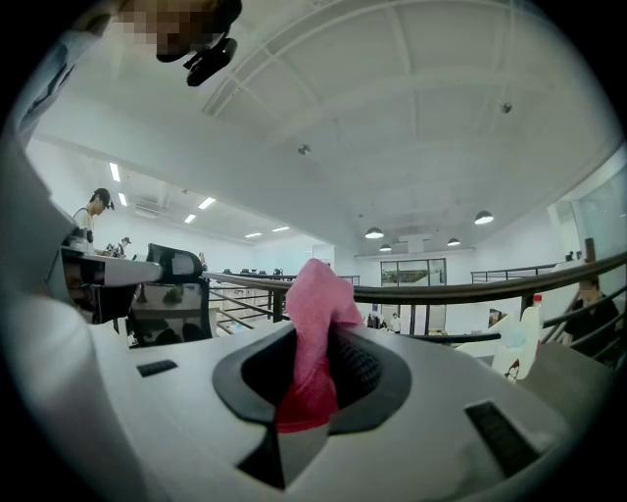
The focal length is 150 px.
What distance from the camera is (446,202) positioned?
388.3cm

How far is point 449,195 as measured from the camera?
11.602 feet

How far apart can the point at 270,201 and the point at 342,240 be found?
341.4 centimetres

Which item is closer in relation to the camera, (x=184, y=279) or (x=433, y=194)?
(x=184, y=279)

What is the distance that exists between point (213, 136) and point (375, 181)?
3.801m

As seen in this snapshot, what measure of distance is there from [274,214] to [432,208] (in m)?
5.198

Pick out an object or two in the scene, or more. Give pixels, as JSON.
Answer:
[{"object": "cloth", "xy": [314, 334]}]

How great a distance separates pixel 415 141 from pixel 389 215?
10.199ft

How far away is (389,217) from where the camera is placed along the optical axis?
530.5cm

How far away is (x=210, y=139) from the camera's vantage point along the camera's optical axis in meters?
1.666

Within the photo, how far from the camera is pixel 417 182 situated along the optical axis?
341.4cm

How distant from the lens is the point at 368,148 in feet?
8.853

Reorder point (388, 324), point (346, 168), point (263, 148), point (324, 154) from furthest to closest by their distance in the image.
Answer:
point (388, 324), point (346, 168), point (324, 154), point (263, 148)

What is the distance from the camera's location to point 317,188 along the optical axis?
13.093ft

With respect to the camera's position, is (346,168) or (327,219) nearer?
(346,168)

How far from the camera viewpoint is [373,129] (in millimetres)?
2234

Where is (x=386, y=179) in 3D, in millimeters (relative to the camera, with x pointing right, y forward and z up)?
(1907, 3549, 1866)

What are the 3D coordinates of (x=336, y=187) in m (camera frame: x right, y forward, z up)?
(0.608, 4.083, 1.783)
